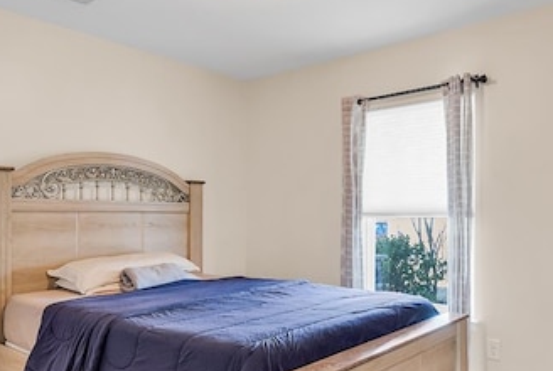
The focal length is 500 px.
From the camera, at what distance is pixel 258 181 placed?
4.83 metres

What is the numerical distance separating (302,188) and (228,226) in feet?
2.74

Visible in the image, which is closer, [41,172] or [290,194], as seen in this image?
[41,172]

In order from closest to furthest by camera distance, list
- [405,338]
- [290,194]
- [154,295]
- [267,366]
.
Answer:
[267,366], [405,338], [154,295], [290,194]

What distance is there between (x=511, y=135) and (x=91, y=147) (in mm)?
2937

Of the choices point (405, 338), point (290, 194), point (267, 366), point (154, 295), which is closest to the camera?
point (267, 366)

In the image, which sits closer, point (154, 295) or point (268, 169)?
point (154, 295)

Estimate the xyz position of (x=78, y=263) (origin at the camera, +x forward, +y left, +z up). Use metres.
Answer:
(3.31, 1.32, -0.52)

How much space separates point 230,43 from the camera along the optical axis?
12.8 feet

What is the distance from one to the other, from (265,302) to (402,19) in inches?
82.2

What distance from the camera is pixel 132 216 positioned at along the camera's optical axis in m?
3.87

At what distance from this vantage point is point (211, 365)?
6.14ft

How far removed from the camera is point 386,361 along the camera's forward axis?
220cm

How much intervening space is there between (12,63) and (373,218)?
283 cm

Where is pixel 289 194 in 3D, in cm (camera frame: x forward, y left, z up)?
(457, -11, -9)

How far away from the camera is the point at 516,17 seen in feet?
10.9

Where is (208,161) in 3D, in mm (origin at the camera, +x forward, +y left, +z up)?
(4615, 630, 218)

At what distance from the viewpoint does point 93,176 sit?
145 inches

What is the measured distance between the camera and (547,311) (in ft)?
10.2

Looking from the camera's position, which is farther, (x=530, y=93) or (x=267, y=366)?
(x=530, y=93)

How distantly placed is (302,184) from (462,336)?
2052mm

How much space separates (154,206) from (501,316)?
267cm

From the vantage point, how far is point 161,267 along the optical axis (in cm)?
350
